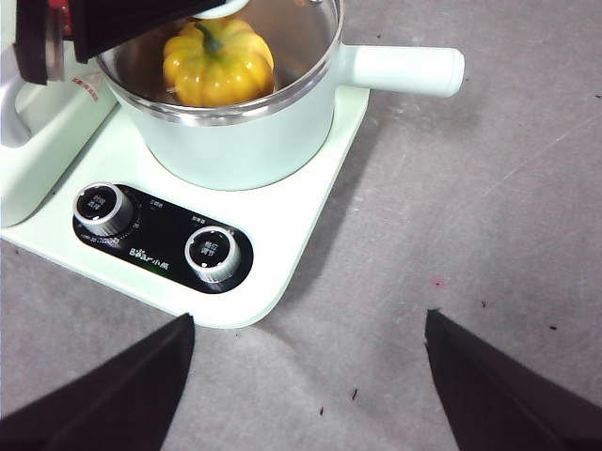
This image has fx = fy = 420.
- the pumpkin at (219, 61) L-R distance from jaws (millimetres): 63 left
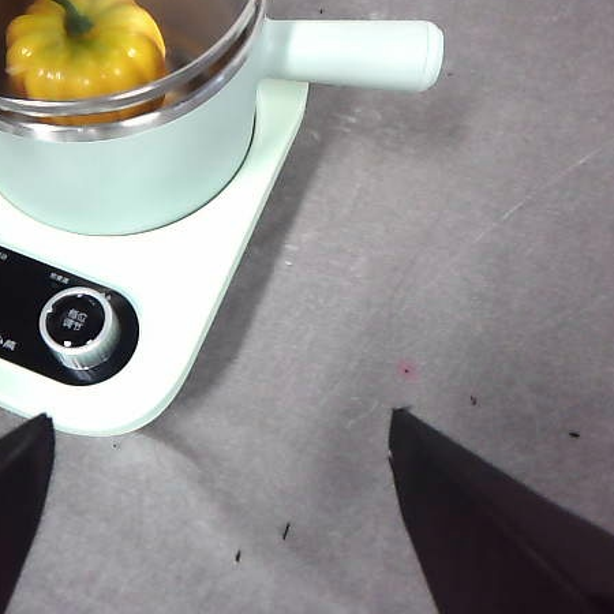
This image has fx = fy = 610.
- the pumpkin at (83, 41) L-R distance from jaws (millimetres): 67 left
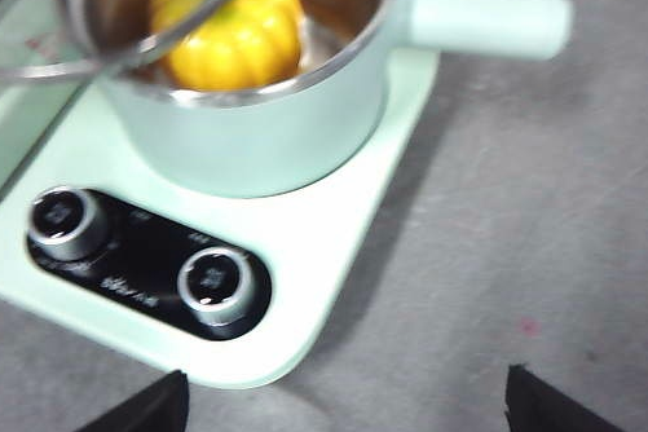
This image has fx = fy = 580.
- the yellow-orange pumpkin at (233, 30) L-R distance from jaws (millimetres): 57 left
